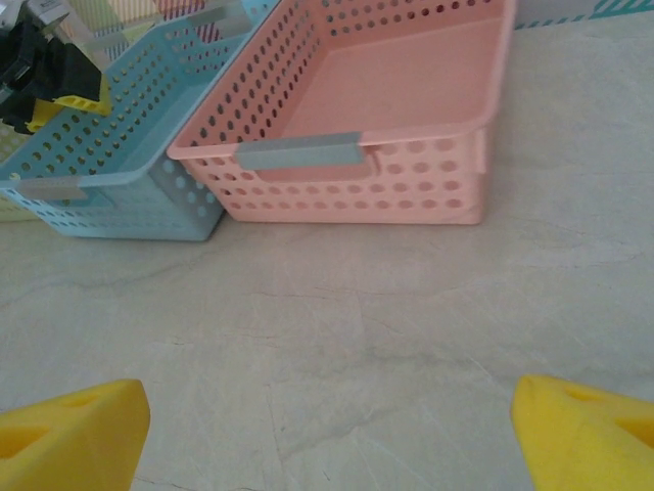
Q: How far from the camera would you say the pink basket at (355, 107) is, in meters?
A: around 0.373 meters
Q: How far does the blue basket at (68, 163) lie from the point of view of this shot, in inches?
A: around 15.5 inches
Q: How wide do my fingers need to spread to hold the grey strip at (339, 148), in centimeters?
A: around 1.6 centimeters
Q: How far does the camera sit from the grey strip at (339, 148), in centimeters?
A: around 20.8 centimeters
